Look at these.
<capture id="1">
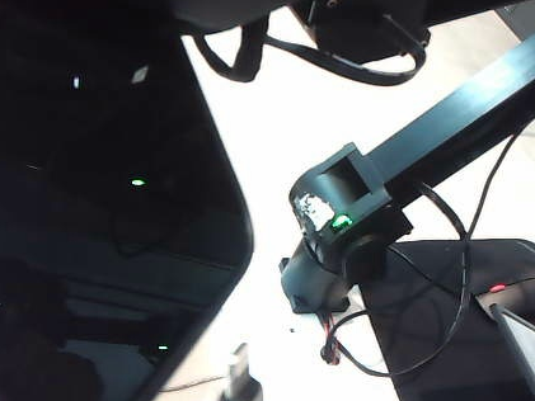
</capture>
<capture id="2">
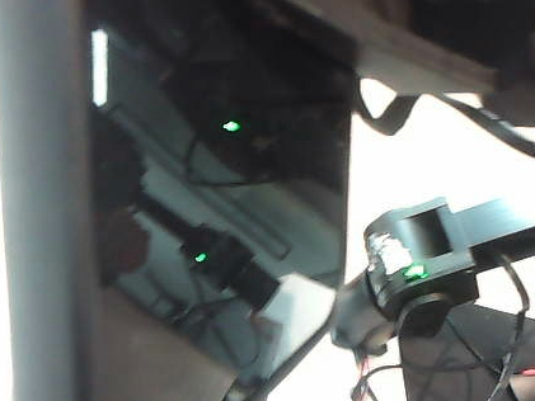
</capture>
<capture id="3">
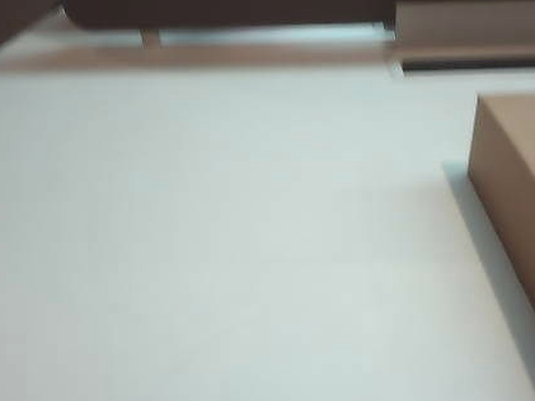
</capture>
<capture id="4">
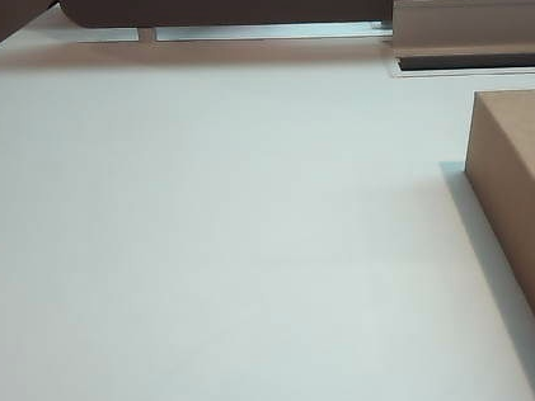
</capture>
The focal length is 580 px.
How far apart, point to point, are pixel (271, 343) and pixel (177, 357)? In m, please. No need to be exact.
0.05

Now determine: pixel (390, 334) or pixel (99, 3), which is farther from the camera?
pixel (99, 3)

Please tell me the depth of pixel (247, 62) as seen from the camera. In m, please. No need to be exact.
0.71

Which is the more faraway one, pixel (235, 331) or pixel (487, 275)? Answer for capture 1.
pixel (487, 275)

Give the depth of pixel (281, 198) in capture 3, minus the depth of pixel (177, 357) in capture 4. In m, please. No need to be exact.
0.13

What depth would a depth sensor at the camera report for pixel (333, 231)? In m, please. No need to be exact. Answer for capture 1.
0.47

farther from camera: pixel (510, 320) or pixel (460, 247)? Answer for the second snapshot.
pixel (510, 320)

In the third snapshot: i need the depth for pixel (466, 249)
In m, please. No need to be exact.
0.36

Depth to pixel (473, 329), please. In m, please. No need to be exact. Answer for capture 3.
0.30

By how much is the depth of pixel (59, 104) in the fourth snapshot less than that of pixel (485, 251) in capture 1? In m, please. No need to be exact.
0.12

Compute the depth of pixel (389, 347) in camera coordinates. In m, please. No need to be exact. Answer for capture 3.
0.29

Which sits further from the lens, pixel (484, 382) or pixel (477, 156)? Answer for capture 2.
pixel (477, 156)

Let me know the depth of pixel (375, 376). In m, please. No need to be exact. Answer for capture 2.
0.55

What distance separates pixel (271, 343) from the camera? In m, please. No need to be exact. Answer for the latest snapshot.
0.30

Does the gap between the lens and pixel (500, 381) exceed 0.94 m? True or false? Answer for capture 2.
false

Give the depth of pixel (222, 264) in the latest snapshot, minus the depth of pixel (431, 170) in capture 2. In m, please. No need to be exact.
-0.45

